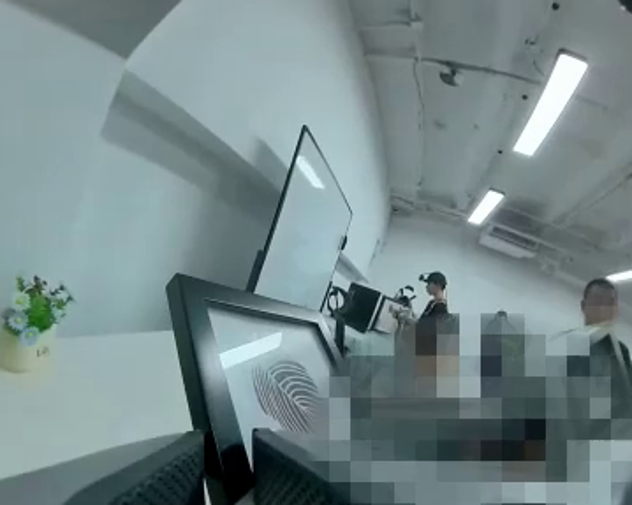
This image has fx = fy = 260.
Which is at a greater distance from the camera, the point at [106, 479] or the point at [88, 141]? Return JSON. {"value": "point at [88, 141]"}
Find the real distance, not the image one, between the point at [386, 132] and the point at [88, 141]. In mm, please. Return JSON. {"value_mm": 3435}
What depth would a depth sensor at the camera report for the point at [386, 132] in mm? Return JSON. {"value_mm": 3359}
If I'm looking through this camera, how far away is the point at [53, 400] in mm? Return JSON. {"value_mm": 247}
